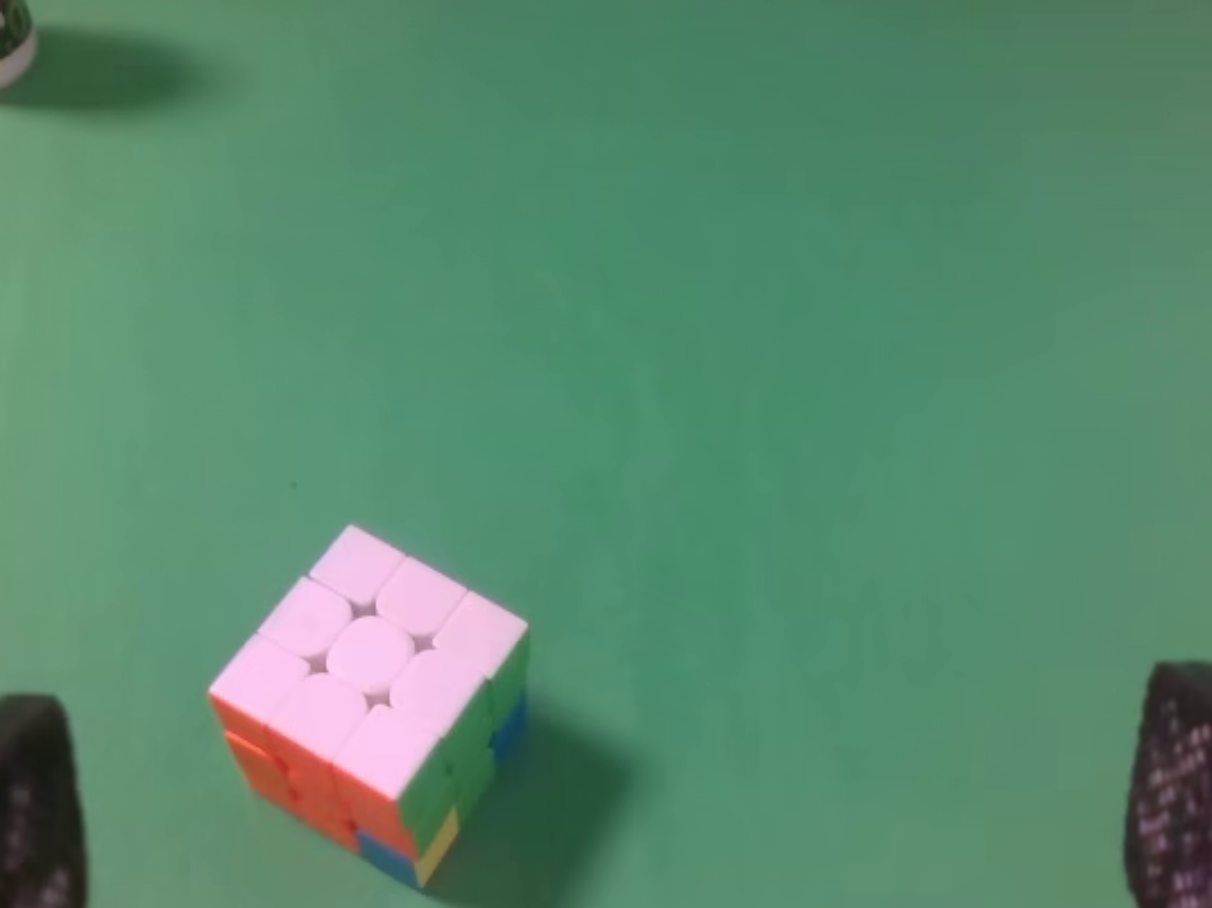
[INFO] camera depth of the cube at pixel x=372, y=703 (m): 0.33
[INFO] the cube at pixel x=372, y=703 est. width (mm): 74
